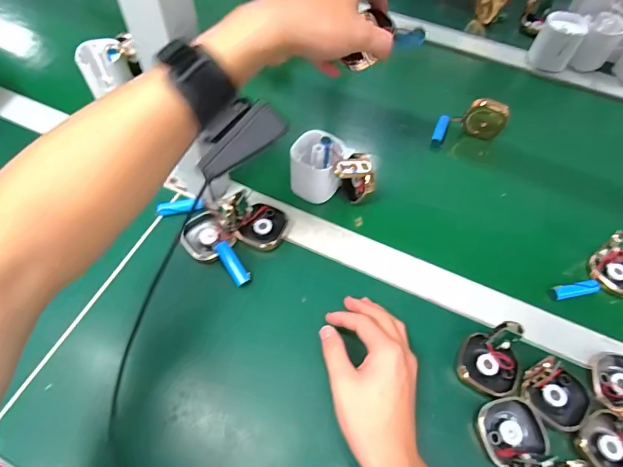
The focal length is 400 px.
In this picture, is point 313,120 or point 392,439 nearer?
point 392,439

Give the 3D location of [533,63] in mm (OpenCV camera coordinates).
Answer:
(355, -272, 639)

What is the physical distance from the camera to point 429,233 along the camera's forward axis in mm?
952

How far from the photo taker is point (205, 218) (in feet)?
1.47

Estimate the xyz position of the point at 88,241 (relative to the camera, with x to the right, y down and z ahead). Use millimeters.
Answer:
(-138, 5, 244)

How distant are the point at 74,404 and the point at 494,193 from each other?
827 mm

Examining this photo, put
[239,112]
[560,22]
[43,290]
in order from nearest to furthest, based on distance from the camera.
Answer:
[43,290] < [239,112] < [560,22]

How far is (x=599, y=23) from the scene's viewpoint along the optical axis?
1.981 ft

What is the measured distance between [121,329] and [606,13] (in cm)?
81.0

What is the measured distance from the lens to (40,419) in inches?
13.68

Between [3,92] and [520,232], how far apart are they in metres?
0.92

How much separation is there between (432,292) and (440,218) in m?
0.55

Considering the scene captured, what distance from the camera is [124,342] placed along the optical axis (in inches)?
15.94

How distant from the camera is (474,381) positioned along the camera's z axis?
0.38 metres

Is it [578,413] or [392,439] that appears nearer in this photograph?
[392,439]

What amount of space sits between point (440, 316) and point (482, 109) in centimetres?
28.3

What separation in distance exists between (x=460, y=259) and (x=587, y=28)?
0.48m

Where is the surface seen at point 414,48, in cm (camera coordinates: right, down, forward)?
(22.9, -41.1, 88.6)

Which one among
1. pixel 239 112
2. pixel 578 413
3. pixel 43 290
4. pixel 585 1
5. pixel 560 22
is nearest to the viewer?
pixel 43 290

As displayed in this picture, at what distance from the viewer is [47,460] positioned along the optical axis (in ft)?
1.11

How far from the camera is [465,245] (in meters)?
0.89

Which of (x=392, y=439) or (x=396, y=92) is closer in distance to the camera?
(x=392, y=439)

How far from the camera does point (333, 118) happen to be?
0.80 metres
